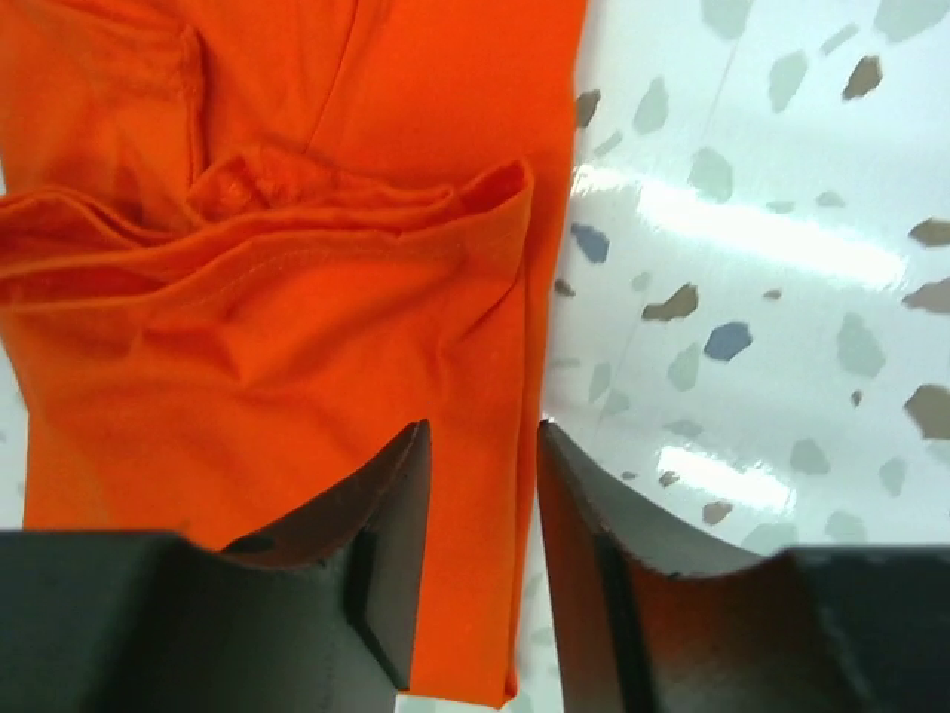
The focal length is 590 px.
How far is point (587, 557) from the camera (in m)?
0.073
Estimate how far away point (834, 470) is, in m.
0.200
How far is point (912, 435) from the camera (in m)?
0.193
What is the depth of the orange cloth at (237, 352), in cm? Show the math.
Actual size: about 19.3 cm
Opposite edges: (9, 352), (542, 352)
Size in the image = 542 - 9 = 533 px
Distance = focal length * actual size / size in the image = 590 * 19.3 / 533 = 21.4 cm
